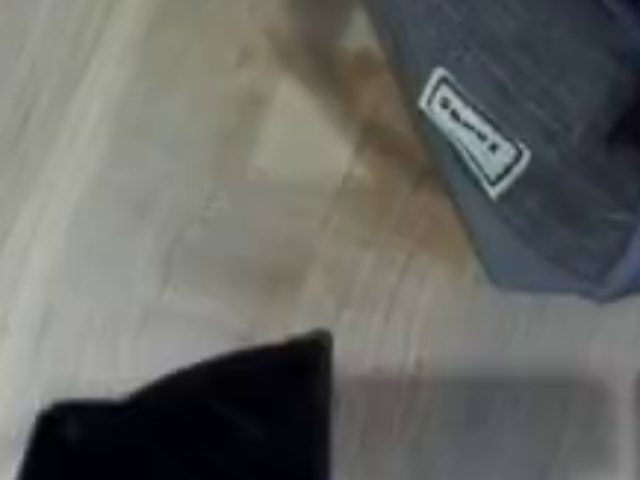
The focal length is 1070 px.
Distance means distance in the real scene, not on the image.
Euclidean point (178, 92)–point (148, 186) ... 3.3 cm
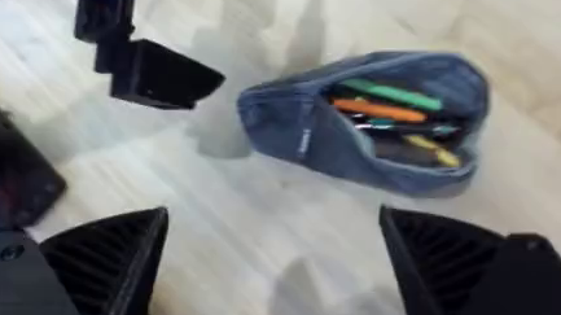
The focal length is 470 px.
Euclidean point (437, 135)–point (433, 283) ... 32.1 cm
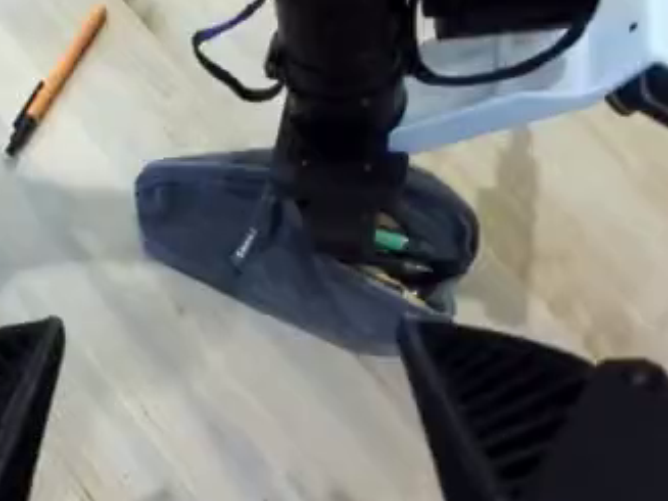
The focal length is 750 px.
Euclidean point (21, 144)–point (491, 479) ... 49.7 cm
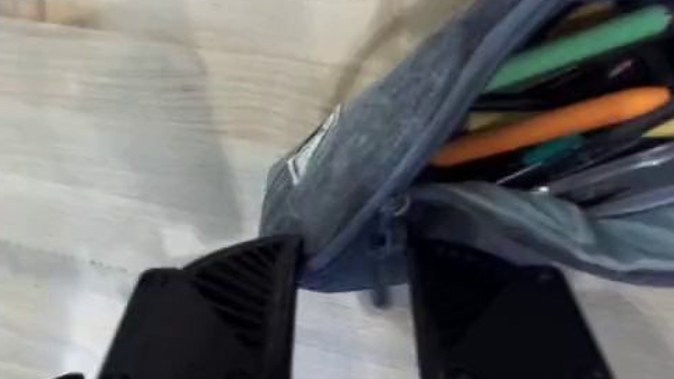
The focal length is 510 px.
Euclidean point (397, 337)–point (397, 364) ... 1.6 cm
